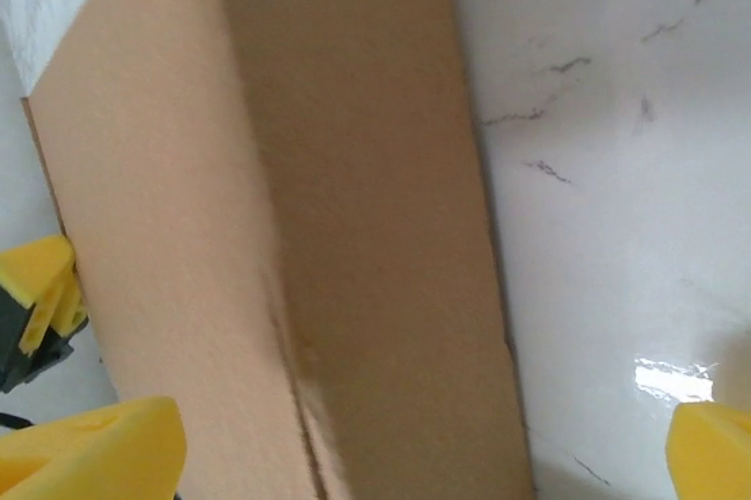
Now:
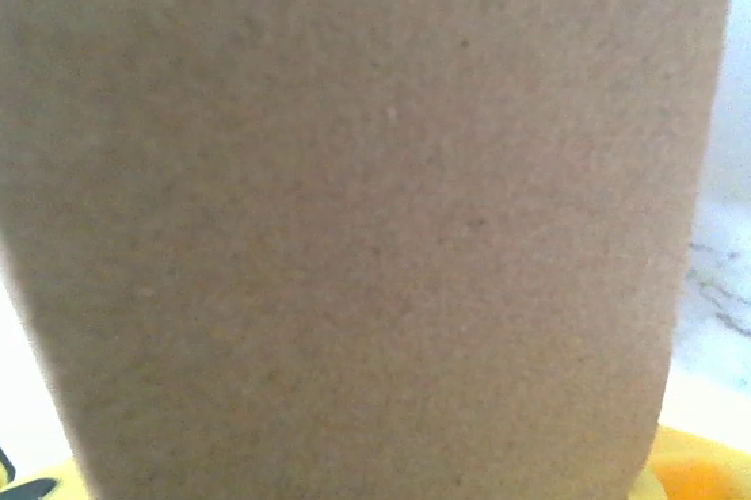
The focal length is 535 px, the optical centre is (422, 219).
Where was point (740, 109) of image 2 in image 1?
hidden
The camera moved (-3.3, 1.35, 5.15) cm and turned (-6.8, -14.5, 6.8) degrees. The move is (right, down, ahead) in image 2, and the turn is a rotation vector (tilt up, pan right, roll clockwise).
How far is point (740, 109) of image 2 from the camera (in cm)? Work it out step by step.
In image 1: hidden, so can't triangulate
Estimated depth ≈ 10.6 cm
